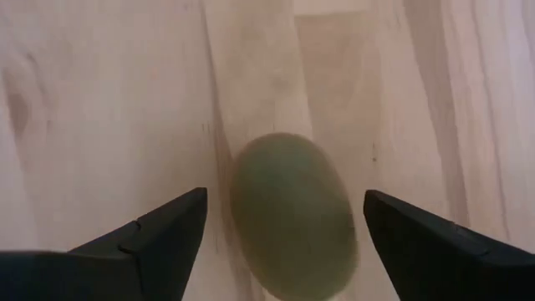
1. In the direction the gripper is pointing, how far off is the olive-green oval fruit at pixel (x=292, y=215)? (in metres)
0.015
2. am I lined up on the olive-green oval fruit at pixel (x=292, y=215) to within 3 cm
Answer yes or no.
Yes
